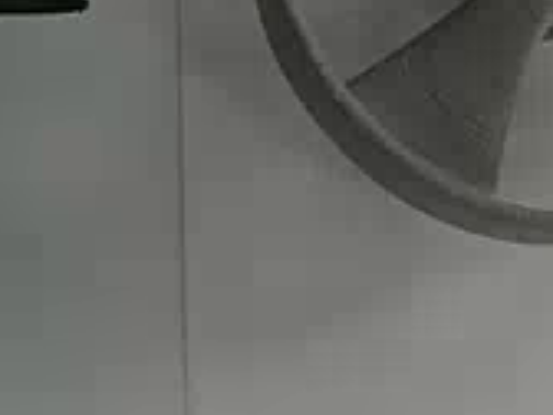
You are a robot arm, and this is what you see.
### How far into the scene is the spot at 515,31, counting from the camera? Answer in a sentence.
The distance between the lens and the spot at 515,31 is 31.7 cm.

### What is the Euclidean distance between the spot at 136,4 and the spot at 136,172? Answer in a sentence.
distance from the spot at 136,4 to the spot at 136,172 is roughly 9.7 cm

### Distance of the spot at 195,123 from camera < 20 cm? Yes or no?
No.

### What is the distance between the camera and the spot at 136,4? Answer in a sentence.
The camera's distance to the spot at 136,4 comes out to 44.4 cm.

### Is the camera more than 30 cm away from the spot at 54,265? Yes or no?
Yes.

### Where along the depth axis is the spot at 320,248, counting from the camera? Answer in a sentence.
Seen from the camera, the spot at 320,248 lies at a depth of 42.3 cm.

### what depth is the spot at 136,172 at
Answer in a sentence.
Looking through the camera, the spot at 136,172 is about 43.6 cm away.

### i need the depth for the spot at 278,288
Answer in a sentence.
The camera is separated from the spot at 278,288 by 42.3 cm.

